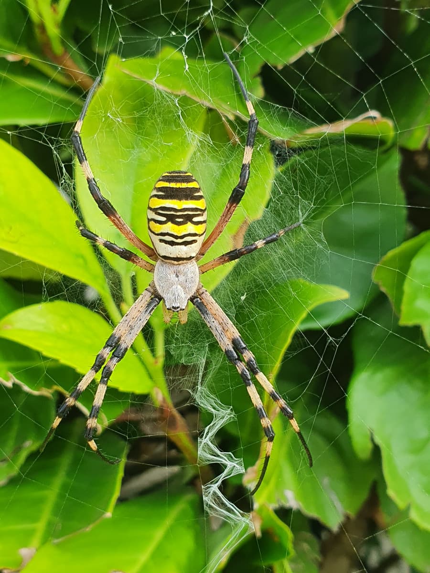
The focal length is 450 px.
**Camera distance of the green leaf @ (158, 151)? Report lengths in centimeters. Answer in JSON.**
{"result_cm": 6}

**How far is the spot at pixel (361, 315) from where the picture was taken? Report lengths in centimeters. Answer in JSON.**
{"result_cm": 6}

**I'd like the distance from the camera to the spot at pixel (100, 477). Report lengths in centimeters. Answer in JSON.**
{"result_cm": 6}

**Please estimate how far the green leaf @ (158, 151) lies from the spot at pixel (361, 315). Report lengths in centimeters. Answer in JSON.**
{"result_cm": 3}

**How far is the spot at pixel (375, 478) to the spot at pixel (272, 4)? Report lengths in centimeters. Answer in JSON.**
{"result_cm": 6}

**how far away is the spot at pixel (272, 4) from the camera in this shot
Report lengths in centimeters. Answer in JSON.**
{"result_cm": 6}

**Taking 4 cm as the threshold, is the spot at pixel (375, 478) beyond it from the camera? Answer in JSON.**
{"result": true}

